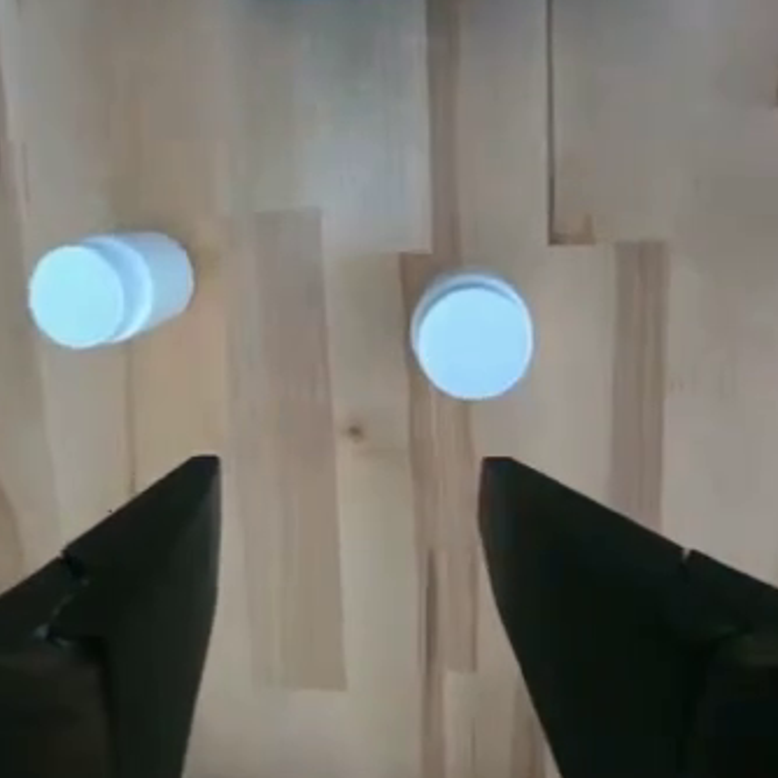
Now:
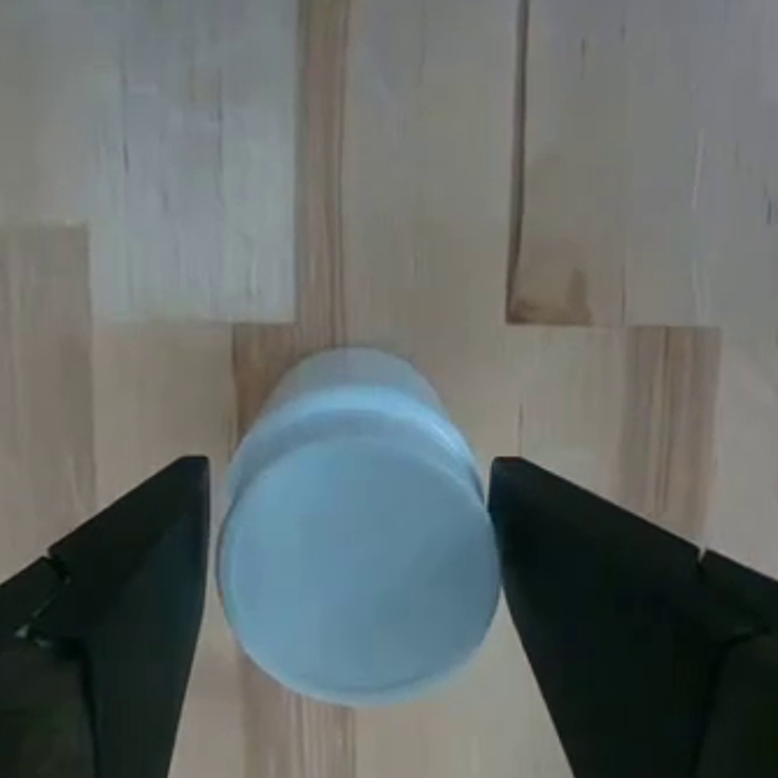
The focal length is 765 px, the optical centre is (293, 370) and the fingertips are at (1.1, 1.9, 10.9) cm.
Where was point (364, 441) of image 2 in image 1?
[476, 290]
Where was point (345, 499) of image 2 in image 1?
[474, 316]
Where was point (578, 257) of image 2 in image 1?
[587, 207]
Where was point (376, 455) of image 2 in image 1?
[482, 296]
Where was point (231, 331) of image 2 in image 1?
[399, 259]
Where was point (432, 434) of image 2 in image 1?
[508, 290]
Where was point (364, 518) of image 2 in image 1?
[482, 323]
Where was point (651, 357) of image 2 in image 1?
[631, 260]
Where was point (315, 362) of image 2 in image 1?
[445, 272]
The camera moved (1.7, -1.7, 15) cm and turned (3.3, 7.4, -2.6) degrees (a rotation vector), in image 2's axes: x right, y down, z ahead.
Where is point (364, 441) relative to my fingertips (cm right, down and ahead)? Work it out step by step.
In image 1: (476, 290)
Lens distortion: small
Corrected for the turn = (476, 290) rotated by (-3.3, -7.4, 2.6) degrees = (376, 342)
Disparity in y = 342 - 441 = -99 px
Pixels from centre = 342 - 370 = -28 px
Depth = (focal length * move down - pixels from centre * move ahead) / disparity = (765 * (-1.7) - (-28) * 15) / (-99) = (-1300.5 - (-420)) / (-99) = -880.5 / (-99) = 8.9 cm
Right of the camera = (x - centre x) * depth / focal length = (364 - 293) * 8.9 / 765 = 0.8 cm
Down from the camera = (y - centre y) * depth / focal length = (441 - 370) * 8.9 / 765 = 0.8 cm
Offset = (right, down, depth) - fingertips = (0.8, 0.8, 8.9) - (1.1, 1.9, 10.9) = (-0.3, -1.1, -2.0) cm
Between the fingers? maybe
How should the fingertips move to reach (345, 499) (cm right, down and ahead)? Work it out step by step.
In image 1: (474, 316)
Lens distortion: small
Corrected for the turn = (474, 316) rotated by (-3.3, -7.4, 2.6) degrees = (373, 367)
Disparity in y = 367 - 499 = -132 px
Pixels from centre = 367 - 370 = -3 px
Depth = (focal length * move down - pixels from centre * move ahead) / disparity = (765 * (-1.7) - (-3) * 15) / (-132) = (-1300.5 - (-45)) / (-132) = -1255.5 / (-132) = 9.5 cm
Right of the camera = (x - centre x) * depth / focal length = (345 - 293) * 9.5 / 765 = 0.6 cm
Down from the camera = (y - centre y) * depth / focal length = (499 - 370) * 9.5 / 765 = 1.6 cm
Offset = (right, down, depth) - fingertips = (0.6, 1.6, 9.5) - (1.1, 1.9, 10.9) = (-0.5, -0.3, -1.4) cm
Between the fingers? yes
